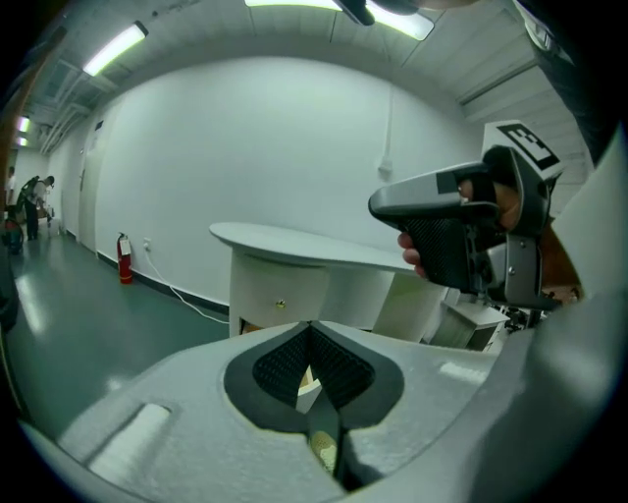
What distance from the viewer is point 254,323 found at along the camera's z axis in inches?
16.76

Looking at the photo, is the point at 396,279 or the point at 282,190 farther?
the point at 282,190

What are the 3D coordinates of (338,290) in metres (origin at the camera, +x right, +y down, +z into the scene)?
(0.177, 0.298, 1.040)

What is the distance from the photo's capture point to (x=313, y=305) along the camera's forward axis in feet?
1.504

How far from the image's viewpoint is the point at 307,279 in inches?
16.23

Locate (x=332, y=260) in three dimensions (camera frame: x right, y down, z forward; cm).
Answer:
(4.6, 2.8, 35.9)

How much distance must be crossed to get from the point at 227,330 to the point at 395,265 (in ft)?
3.530

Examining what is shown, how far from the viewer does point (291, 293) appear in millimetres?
404

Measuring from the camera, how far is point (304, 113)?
77.6 cm

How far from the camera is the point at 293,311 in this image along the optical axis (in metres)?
0.419

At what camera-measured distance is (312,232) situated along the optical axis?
924mm

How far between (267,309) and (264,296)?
0.046 meters

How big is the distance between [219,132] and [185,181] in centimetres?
41.4

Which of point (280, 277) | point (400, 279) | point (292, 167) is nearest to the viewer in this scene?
point (280, 277)

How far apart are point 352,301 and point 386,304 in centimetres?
33.5

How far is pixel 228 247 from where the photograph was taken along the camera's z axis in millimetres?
912

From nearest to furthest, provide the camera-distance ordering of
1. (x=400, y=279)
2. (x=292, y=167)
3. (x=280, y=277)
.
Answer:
(x=280, y=277) → (x=400, y=279) → (x=292, y=167)

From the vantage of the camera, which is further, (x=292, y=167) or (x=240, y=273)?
(x=292, y=167)

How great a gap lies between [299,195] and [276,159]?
0.915ft

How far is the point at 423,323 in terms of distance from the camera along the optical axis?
59.9cm

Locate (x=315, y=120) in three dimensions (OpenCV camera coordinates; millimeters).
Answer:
(13, -845, 790)

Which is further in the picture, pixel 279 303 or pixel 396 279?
pixel 396 279

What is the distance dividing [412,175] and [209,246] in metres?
1.533
